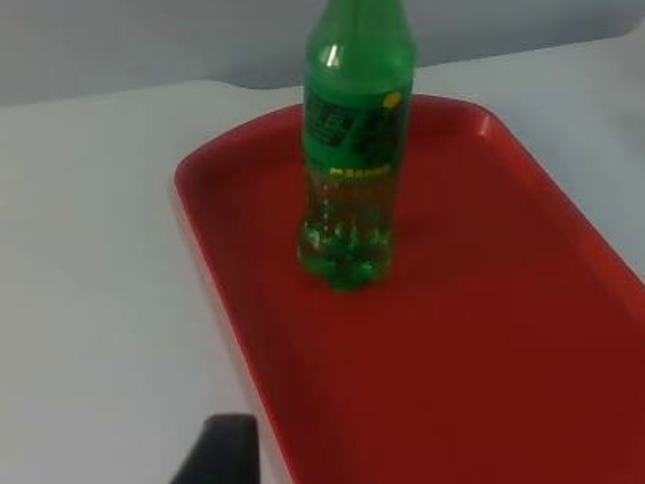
Input: Need depth of the spot at column 208, row 297 from the camera. [cm] Round it. Digits only.
Output: 62
Input: Tell me how far it is between the spot at column 613, row 168 and the spot at column 157, row 400. [cm] Round it. Digits only.
Output: 38
Input: Along the viewing direction, how far away is the spot at column 16, row 171 in cm? Round it. Digits only.
Output: 70
Input: Depth of the spot at column 134, row 388 from the viewer in cm? Round it. Digits only.
Output: 56
